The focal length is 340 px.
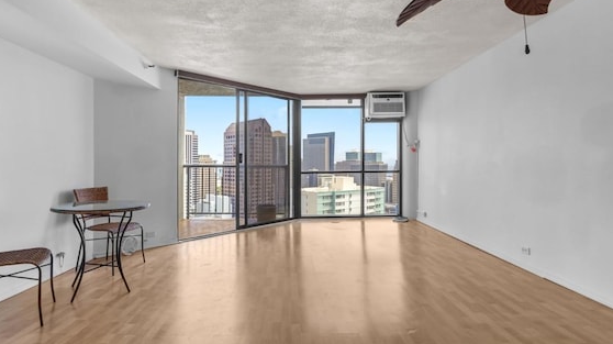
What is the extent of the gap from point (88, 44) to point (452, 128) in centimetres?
470

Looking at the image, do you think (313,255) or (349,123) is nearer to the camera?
(313,255)

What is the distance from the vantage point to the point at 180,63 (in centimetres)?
429

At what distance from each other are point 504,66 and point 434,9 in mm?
1474

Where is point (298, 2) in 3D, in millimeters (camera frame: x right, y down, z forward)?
(-69, -1358, 2723)

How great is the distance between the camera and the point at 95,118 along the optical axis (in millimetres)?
4072

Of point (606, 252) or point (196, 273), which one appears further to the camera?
point (196, 273)

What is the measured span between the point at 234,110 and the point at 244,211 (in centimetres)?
167

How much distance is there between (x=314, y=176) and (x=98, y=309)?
15.3 ft

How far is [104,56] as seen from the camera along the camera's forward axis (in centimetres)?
315

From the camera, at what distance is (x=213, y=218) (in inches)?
262

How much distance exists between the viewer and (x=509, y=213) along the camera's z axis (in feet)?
12.7

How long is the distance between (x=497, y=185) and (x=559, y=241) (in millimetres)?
1037

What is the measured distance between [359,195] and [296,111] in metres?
2.07

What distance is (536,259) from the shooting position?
3463 mm

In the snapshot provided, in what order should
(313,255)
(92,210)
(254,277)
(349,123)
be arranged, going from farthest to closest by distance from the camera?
(349,123) → (313,255) → (254,277) → (92,210)

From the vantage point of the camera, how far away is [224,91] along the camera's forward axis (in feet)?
19.4

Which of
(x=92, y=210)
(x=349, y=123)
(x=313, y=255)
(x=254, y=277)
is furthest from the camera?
(x=349, y=123)

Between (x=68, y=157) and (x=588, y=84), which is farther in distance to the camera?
(x=68, y=157)

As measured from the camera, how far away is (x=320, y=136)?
22.2 ft

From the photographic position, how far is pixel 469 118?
184 inches

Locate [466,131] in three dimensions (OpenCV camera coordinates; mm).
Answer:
(2183, -559, 4780)

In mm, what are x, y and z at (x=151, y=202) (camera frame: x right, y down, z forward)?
(-2031, 401, 4400)
